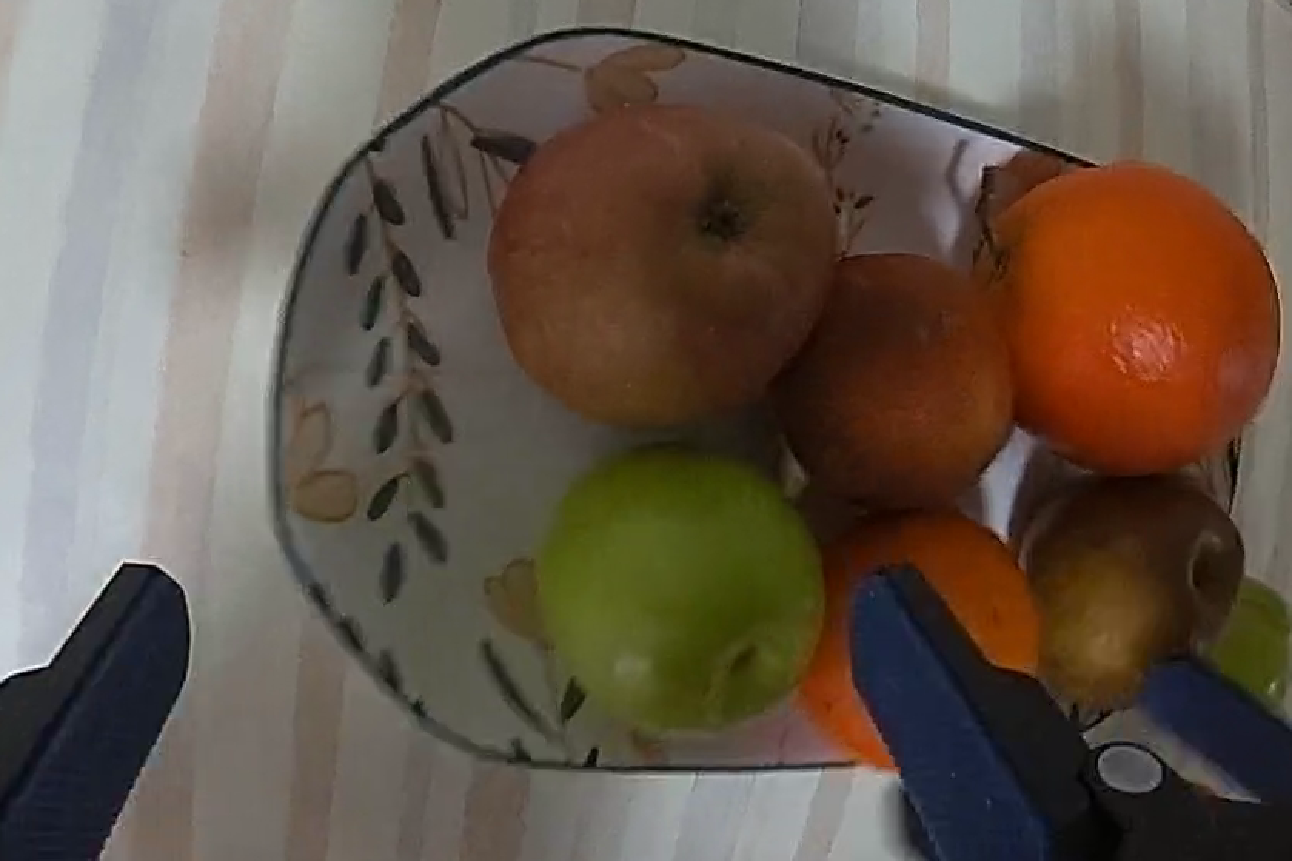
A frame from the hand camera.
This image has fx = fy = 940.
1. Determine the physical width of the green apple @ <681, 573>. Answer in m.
Side to side, the width of the green apple @ <681, 573> is about 0.054 m.
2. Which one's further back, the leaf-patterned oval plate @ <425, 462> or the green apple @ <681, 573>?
Between the leaf-patterned oval plate @ <425, 462> and the green apple @ <681, 573>, the one lying at greater depth is the leaf-patterned oval plate.
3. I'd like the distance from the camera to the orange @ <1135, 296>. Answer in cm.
From the lens, the orange @ <1135, 296> is about 16.8 cm away.
